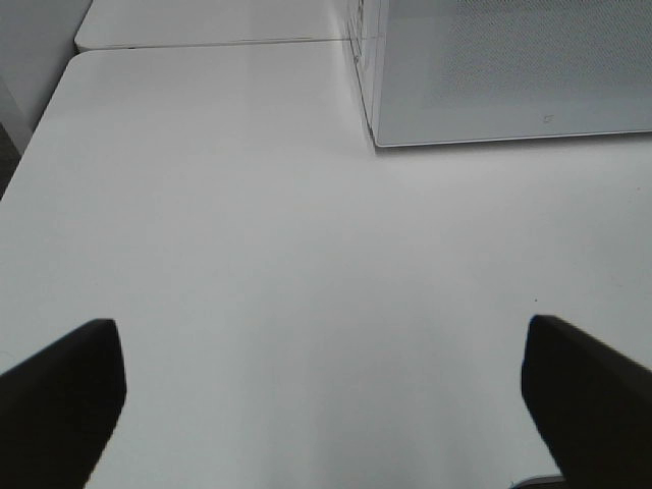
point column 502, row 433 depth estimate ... 0.345 m
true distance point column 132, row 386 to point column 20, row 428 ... 0.317 m
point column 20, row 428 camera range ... 0.082 m
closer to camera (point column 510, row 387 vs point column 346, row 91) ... point column 510, row 387
